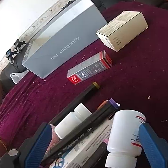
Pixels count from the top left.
width (the red-ended packet at [89, 70]):
4 centimetres
the red-ended packet at [89, 70] longest visible dimension:
10 centimetres
nearer of the grey box at [66, 39] and the red-ended packet at [89, 70]:
The red-ended packet
which nearer the cream carton at [121, 30] or the purple-capped marker at [83, 128]:
The purple-capped marker
distance camera to the white pill bottle at [125, 139]:
12 centimetres
dist the cream carton at [121, 30] to the red-ended packet at [89, 70]:
11 centimetres
